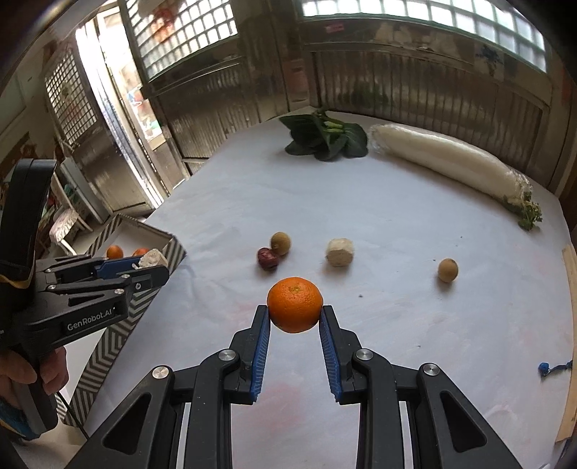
(1) In a mirrored copy of this image, which would be further left, the small orange @ (x=293, y=300) or the small brown fruit @ (x=447, y=272)?
A: the small brown fruit
B: the small orange
Solution: A
(2) To drag a cursor across this photo from the small orange @ (x=293, y=300) to the small brown fruit @ (x=447, y=272), which way would you move the mouse, right or left?
A: left
B: right
Solution: B
(3) Making a collage where they overlap and the real depth order is kept, which of the small orange @ (x=293, y=300) or the small brown fruit @ (x=447, y=272) goes in front?
A: the small orange
B: the small brown fruit
Solution: A
(4) Which wording, closer to or farther from, turns 'the small orange @ (x=293, y=300) is ___ the lens than the small brown fruit @ (x=447, y=272)' into an incorrect statement?
A: farther from
B: closer to
Solution: A
